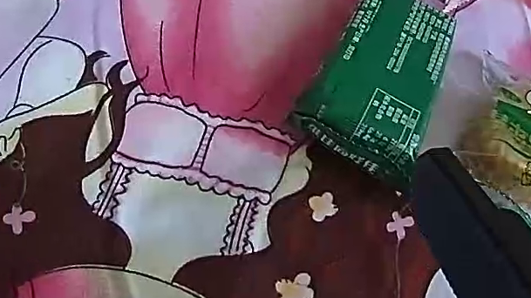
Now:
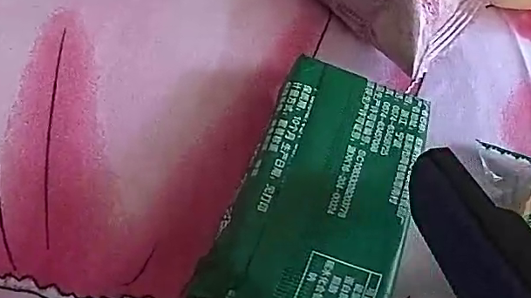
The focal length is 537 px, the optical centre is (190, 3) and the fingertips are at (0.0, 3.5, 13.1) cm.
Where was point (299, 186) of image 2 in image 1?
[369, 49]
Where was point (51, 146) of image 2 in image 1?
[200, 16]
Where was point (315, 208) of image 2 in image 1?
[379, 64]
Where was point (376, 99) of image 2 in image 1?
[421, 10]
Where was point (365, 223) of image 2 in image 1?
[410, 79]
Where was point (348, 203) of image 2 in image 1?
[400, 65]
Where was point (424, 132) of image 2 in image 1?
[451, 35]
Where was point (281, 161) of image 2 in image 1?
[358, 34]
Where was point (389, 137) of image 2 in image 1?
[428, 33]
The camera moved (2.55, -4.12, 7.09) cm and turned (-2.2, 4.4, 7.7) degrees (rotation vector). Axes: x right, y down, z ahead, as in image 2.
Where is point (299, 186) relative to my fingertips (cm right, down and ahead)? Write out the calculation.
Match in image 1: (369, 49)
Lens distortion: noticeable, but triangulation still works here
Corrected for the turn = (369, 49) rotated by (2.2, -4.4, -7.7) degrees = (327, 6)
Disparity in y = 6 − 186 = -180 px
Pixels from centre = 6 − 3 = 3 px
Depth = (focal length × move down − pixels from centre × move ahead) ÷ disparity = (537 × (-4.12) − 3 × 7.09) ÷ (-180) = (-2212.44 − 21.27) ÷ (-180) = -2233.71 ÷ (-180) = 12.4 cm
Right of the camera ≈ 2.7 cm
Down from the camera ≈ 4.5 cm
Offset = (right, down, depth) − fingertips = (2.7, 4.5, 12.4) − (0.0, 3.5, 13.1) = (2.7, 1.0, -0.7) cm
Would the fingertips close on that exact spot? maybe
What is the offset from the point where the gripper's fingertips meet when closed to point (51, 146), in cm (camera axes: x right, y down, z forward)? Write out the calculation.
Match in image 1: (200, 16)
Lens distortion: small
Corrected for the turn = (200, 16) rotated by (2.2, -4.4, -7.7) degrees = (159, -3)
Disparity in y = -3 − 146 = -149 px
Pixels from centre = -3 − 3 = -6 px
Depth = (focal length × move down − pixels from centre × move ahead) ÷ disparity = (537 × (-4.12) − (-6) × 7.09) ÷ (-149) = (-2212.44 − (-42.54)) ÷ (-149) = -2169.9 ÷ (-149) = 14.6 cm
Right of the camera ≈ -4.0 cm
Down from the camera ≈ 4.1 cm
Offset = (right, down, depth) − fingertips = (-4.0, 4.1, 14.6) − (0.0, 3.5, 13.1) = (-4.0, 0.6, 1.5) cm
Would the fingertips close on that exact spot? maybe
